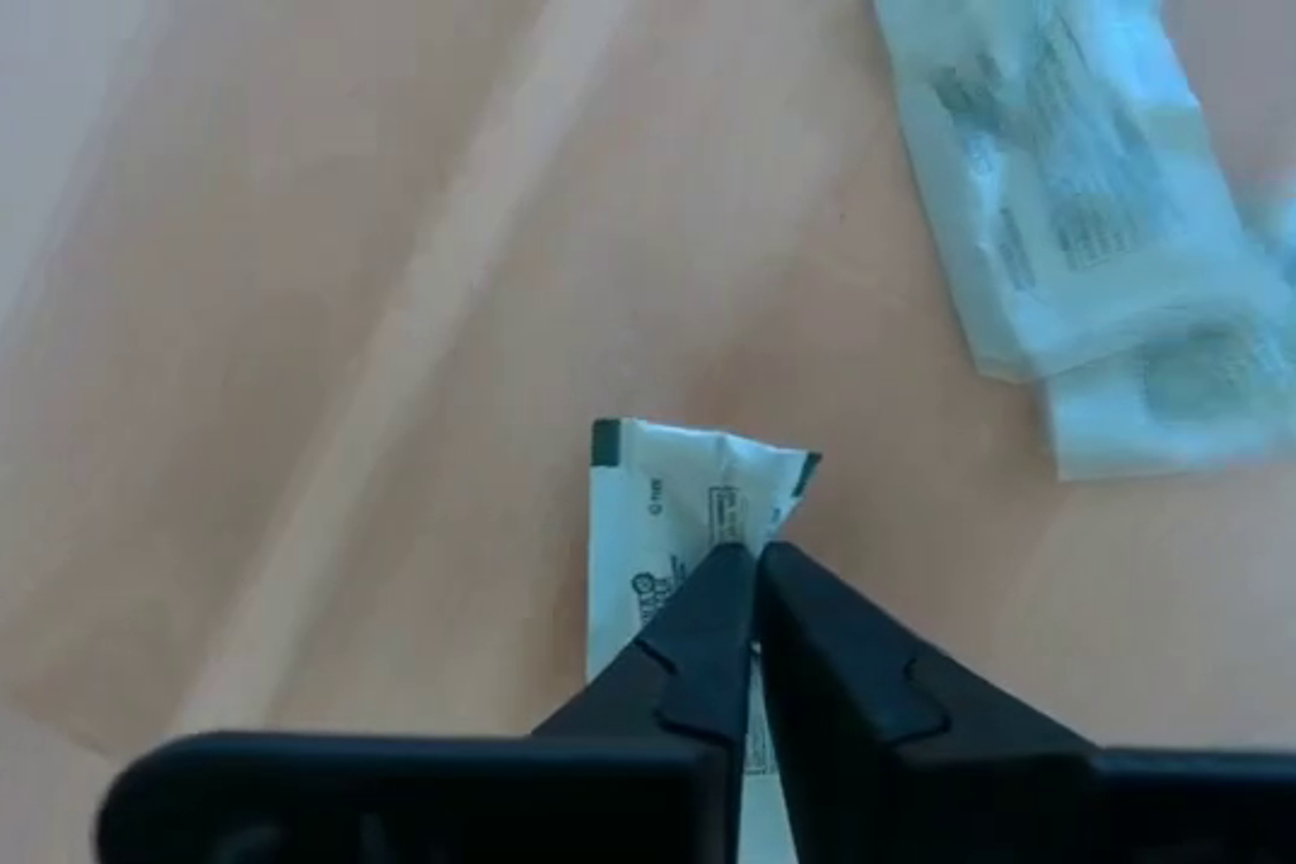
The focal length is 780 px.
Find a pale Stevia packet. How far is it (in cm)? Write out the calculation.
Position in the image: (1094, 244)
Edges: (925, 200), (1202, 118)
Apparent span = √((1202 − 925)² + (200 − 118)²) = 289 px
Real span ≈ 3.5 cm
Depth = focal length × real span ÷ apparent span = 780 × 3.5 ÷ 289 = 9.4 cm
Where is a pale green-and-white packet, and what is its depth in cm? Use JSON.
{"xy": [698, 491], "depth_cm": 10.4}
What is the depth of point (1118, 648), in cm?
10.9
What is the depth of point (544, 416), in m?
0.109
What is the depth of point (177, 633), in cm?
11.5
